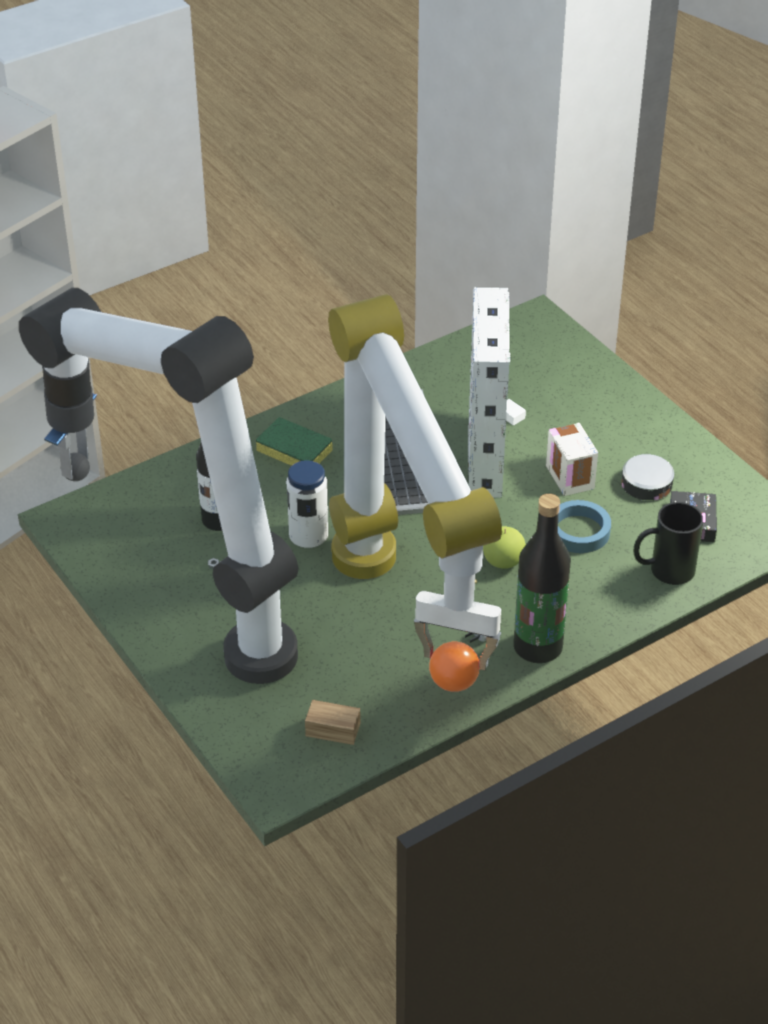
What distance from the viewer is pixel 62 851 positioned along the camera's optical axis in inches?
143.76

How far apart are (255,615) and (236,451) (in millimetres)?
293

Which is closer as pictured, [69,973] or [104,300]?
[69,973]

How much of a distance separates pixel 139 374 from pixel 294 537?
1.678m

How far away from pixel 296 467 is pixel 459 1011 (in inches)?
36.24

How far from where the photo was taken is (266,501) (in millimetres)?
3204

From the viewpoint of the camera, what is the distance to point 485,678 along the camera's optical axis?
2.918m

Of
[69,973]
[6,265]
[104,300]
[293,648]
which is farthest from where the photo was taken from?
[104,300]

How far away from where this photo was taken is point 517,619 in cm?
291.0

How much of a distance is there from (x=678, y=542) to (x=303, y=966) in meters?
1.080

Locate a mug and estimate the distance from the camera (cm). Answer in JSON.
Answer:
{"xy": [674, 543], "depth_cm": 300.1}

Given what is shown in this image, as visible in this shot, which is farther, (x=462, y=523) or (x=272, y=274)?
(x=272, y=274)

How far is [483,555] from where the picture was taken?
10.205 ft

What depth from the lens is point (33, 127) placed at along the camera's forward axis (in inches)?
146.94

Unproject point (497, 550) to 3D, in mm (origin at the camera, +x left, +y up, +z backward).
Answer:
(-179, -61, -3048)

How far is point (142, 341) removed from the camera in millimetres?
2646

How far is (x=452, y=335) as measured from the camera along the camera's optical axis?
3526 millimetres

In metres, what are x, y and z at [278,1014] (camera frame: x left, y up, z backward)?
(0.185, -0.880, -3.395)
